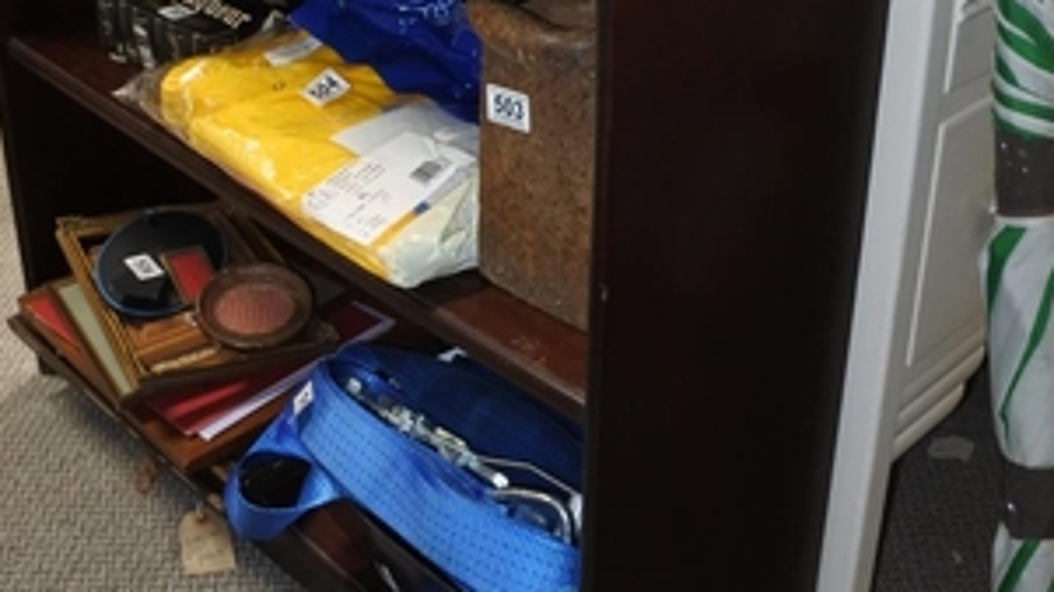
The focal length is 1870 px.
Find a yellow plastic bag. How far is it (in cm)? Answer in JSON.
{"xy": [334, 152], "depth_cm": 160.9}
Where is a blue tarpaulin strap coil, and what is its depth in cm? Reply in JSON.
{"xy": [425, 523], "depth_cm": 155.1}
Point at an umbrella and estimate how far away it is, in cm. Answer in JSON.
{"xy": [1020, 215], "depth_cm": 133.9}
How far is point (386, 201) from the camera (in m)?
1.522
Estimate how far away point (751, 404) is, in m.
1.425
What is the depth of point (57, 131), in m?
2.040
